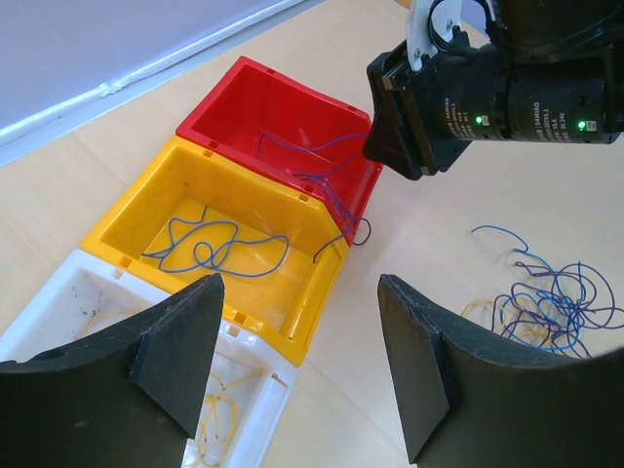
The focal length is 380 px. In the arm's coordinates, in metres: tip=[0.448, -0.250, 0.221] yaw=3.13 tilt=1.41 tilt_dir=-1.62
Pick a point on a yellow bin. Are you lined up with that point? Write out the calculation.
Yellow bin: pixel (189, 179)
Going straight down, the gripper lands at: (267, 361)
Offset right in the image ≈ -0.080 m
Offset up in the image ≈ 0.160 m
Image right, in the arm's axes = (cos(yaw), sin(yaw)) = (cos(3.13), sin(3.13)) = (-1.000, 0.012)
Image up, in the arm's axes = (-sin(yaw), cos(yaw)) = (-0.012, -1.000)
Move = offset right * image right + offset up * image up = -0.080 * (-1.000, 0.012) + 0.160 * (-0.012, -1.000) = (0.078, -0.161) m
Target = tip + move = (0.448, -0.250) + (0.078, -0.161) = (0.526, -0.411) m
Length of the move = sqrt(0.078^2 + (-0.161)^2) = 0.179 m
Lined up (within 0.02 m)? 0.179 >= 0.02, so no
